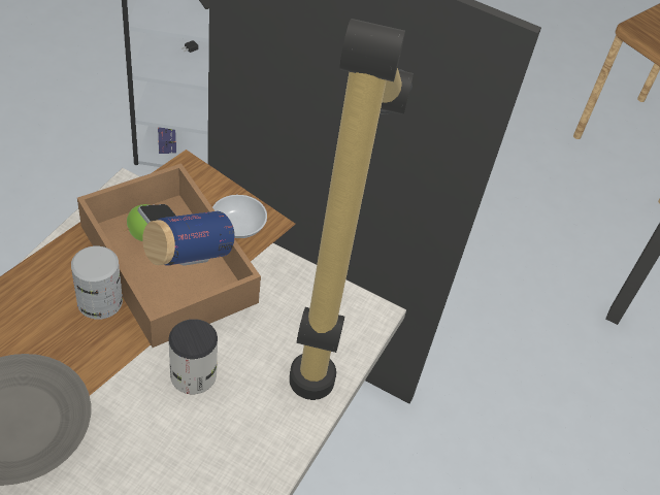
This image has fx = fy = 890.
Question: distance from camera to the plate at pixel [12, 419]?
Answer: 137 cm

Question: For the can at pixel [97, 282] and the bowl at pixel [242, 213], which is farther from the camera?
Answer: the bowl

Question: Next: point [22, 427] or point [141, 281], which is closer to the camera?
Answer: point [22, 427]

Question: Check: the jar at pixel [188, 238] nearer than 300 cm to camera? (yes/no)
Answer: yes

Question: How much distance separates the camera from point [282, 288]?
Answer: 159 cm

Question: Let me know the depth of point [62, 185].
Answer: 272 cm

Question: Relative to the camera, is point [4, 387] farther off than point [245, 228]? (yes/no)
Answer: no

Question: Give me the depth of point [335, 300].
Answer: 128 cm

